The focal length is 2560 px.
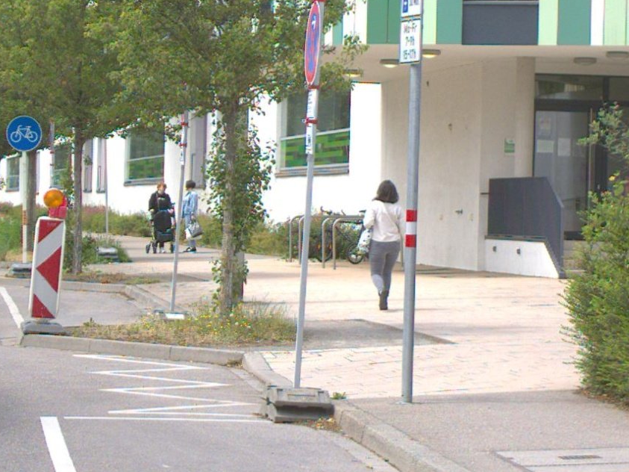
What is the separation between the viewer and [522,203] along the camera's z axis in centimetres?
4315

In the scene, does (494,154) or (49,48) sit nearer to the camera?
(49,48)

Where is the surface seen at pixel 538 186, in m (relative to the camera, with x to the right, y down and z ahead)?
(3.67, -0.80, 42.20)

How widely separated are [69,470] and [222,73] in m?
11.3

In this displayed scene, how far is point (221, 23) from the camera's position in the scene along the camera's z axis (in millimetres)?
25894

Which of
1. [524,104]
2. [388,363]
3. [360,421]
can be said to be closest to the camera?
[360,421]

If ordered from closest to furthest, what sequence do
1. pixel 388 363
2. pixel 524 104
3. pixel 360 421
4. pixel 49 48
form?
pixel 360 421, pixel 388 363, pixel 49 48, pixel 524 104

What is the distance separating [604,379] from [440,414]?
9.00 ft

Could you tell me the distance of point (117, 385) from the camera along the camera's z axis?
825 inches

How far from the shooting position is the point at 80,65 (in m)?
41.4

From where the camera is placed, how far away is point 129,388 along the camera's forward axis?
2041cm

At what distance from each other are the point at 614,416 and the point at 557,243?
2389 cm

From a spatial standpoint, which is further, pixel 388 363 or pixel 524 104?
pixel 524 104

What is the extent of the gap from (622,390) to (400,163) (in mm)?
34052

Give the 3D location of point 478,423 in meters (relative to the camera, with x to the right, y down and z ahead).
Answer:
(1.06, 1.21, 16.71)

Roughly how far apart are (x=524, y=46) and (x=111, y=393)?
71.1 feet

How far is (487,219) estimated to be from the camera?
148 ft

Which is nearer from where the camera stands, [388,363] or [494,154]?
[388,363]

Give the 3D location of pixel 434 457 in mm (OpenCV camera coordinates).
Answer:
(690, 1264, 14762)

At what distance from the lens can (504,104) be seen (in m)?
43.9

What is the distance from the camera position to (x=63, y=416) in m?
18.0

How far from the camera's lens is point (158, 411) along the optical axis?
18620 mm

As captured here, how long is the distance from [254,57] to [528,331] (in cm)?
397
